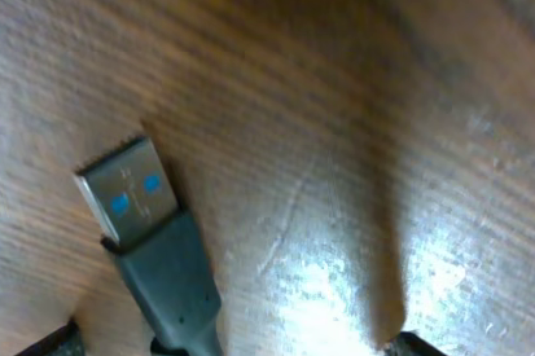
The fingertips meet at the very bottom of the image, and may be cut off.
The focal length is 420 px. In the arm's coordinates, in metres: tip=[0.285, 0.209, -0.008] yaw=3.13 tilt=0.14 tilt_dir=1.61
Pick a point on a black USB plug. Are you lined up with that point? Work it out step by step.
Black USB plug: pixel (150, 241)
Going straight down, the gripper lands at: (241, 338)
Error right in the picture: about -0.015 m
Error up in the picture: about 0.035 m
Picture right, in the arm's axes = (cos(yaw), sin(yaw)) = (cos(3.13), sin(3.13)) = (-1.000, 0.012)
Picture up, in the arm's axes = (-sin(yaw), cos(yaw)) = (-0.012, -1.000)
Move = error right * picture right + error up * picture up = -0.015 * (-1.000, 0.012) + 0.035 * (-0.012, -1.000) = (0.015, -0.035) m
Goal = tip + move = (0.285, 0.209) + (0.015, -0.035) = (0.300, 0.174) m
Distance to move = sqrt(0.015^2 + (-0.035)^2) = 0.038 m
Lined up (within 0.02 m)? 0.038 >= 0.02, so no
